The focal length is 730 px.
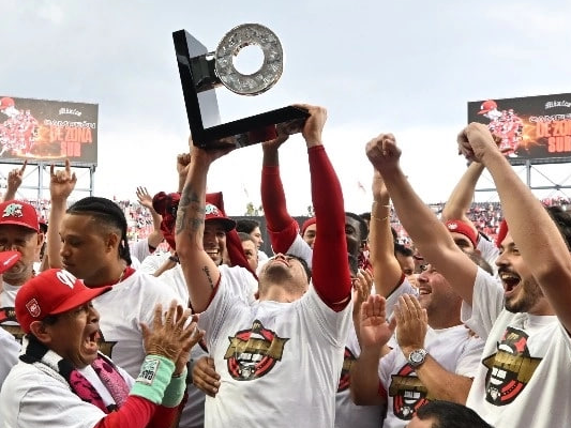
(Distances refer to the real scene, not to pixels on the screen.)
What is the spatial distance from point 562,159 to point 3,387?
34321 millimetres

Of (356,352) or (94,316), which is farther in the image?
(356,352)

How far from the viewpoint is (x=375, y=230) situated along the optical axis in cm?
398

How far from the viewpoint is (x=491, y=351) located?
292 cm

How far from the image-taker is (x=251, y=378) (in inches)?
137

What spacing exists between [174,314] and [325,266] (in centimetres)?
83

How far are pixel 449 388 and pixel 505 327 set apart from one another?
39 centimetres

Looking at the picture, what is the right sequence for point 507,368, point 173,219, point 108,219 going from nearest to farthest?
point 507,368, point 108,219, point 173,219

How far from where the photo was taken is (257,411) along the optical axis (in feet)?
11.1

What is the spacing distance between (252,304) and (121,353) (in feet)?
2.57

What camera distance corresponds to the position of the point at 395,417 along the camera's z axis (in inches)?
151

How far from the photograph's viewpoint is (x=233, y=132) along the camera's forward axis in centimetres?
339

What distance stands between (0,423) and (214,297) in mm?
1377

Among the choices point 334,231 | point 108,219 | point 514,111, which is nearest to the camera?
point 334,231

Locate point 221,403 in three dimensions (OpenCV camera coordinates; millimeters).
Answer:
(-317, 934, 3518)

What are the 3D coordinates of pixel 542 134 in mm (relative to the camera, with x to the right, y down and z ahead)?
(11713, -3620, 34182)

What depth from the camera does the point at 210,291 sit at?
3.75 meters

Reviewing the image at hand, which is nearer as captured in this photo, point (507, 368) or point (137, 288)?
point (507, 368)

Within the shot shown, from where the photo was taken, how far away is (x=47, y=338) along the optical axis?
271 centimetres

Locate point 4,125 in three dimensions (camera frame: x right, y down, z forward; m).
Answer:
(-14.04, -4.41, 35.64)

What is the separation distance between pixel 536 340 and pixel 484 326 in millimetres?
530

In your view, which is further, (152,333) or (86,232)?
(86,232)

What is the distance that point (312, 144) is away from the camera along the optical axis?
336 cm
